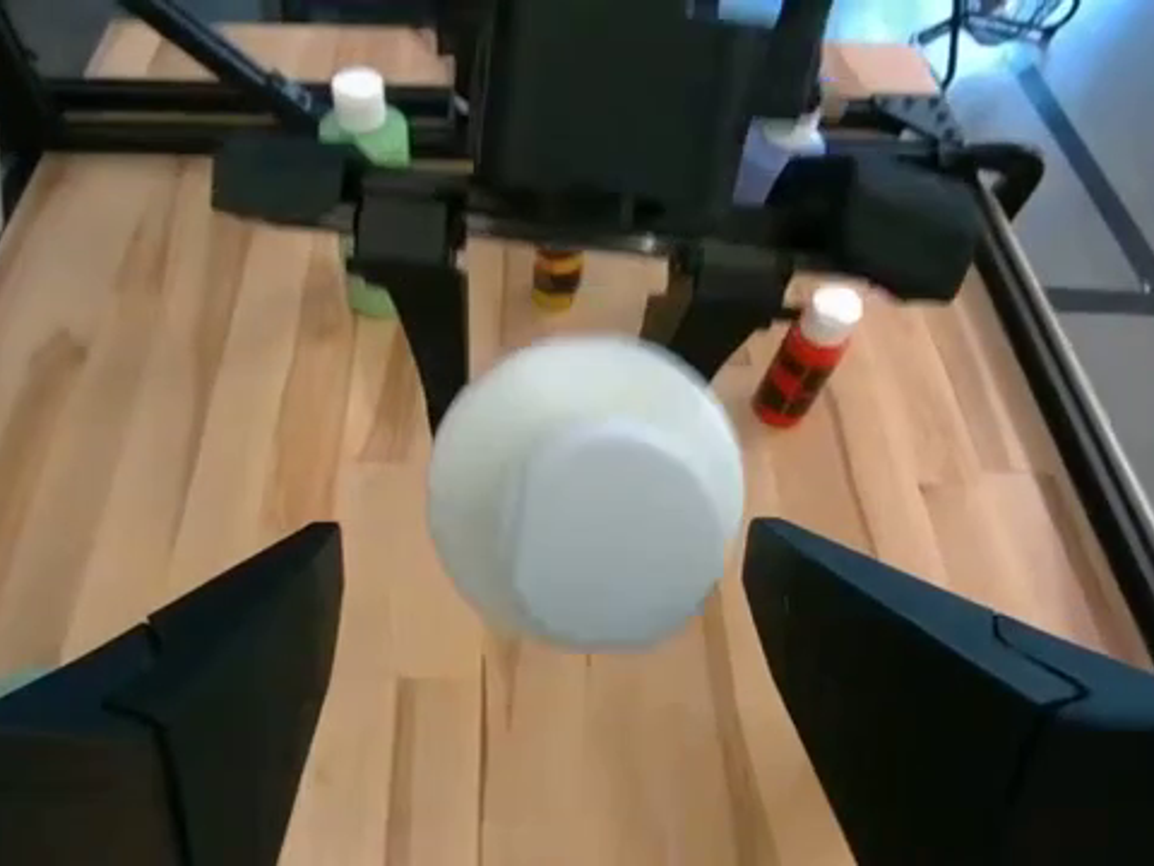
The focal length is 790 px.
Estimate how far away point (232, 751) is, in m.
0.071
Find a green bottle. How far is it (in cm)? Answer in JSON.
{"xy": [366, 123], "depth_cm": 42.5}
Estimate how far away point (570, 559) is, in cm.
9.3
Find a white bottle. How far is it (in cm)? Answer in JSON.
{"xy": [585, 465], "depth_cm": 9.1}
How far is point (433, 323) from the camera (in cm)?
20.1
